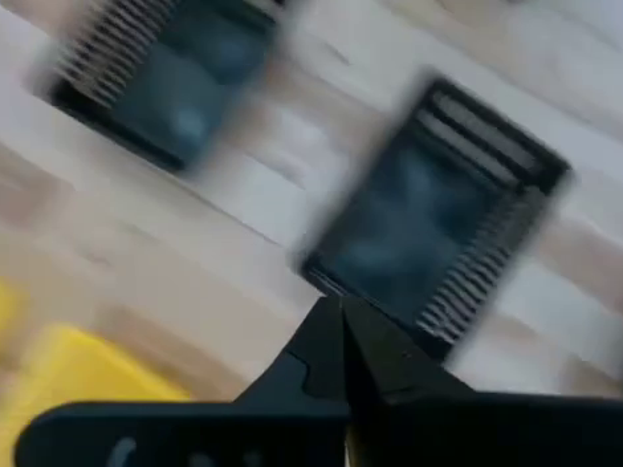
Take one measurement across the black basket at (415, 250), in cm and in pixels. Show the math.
Physical span ≈ 11.9 cm
Edges: (367, 174), (507, 267)
Span in pixels = sqrt((507 - 367)^2 + (267 - 174)^2) = 168 px
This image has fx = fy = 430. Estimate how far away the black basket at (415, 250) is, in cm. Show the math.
Depth = focal length * physical span / span in pixels = 430 * 11.9 / 168 = 30.5 cm
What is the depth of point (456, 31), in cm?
34.3
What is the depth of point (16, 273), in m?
0.314
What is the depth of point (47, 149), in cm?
32.3
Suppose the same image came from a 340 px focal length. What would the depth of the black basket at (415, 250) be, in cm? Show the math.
Depth = focal length * physical span / span in pixels = 340 * 11.9 / 168 = 24.1 cm
